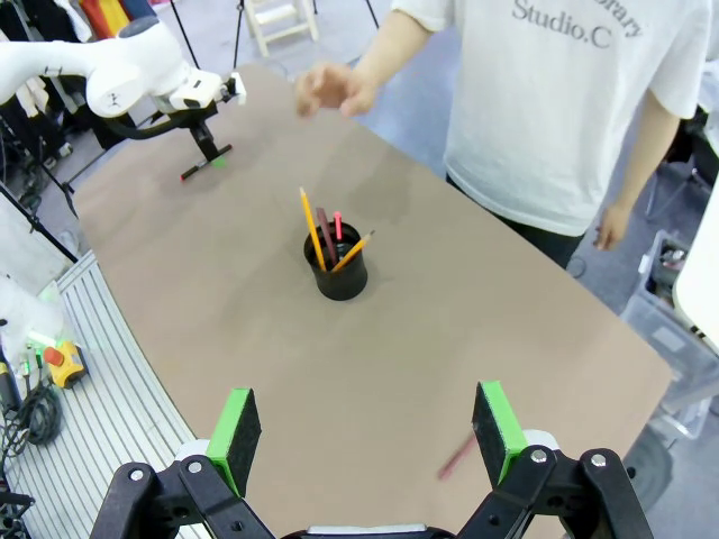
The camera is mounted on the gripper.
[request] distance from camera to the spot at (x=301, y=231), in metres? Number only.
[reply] 0.704
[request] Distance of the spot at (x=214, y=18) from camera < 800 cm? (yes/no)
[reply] yes
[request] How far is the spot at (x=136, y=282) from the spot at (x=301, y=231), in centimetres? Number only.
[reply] 33.4
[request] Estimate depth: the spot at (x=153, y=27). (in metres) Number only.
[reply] 0.498
